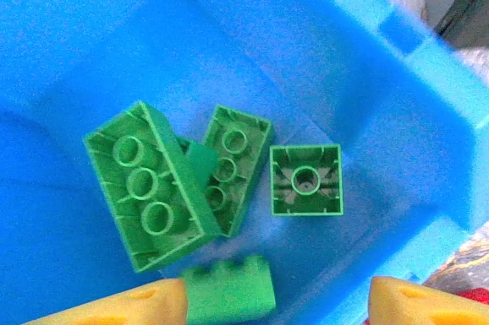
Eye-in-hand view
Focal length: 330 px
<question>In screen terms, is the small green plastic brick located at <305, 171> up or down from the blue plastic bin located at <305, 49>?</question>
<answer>Down.</answer>
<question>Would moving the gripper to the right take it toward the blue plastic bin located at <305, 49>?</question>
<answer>Yes.</answer>
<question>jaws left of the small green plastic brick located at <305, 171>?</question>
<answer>Yes.</answer>
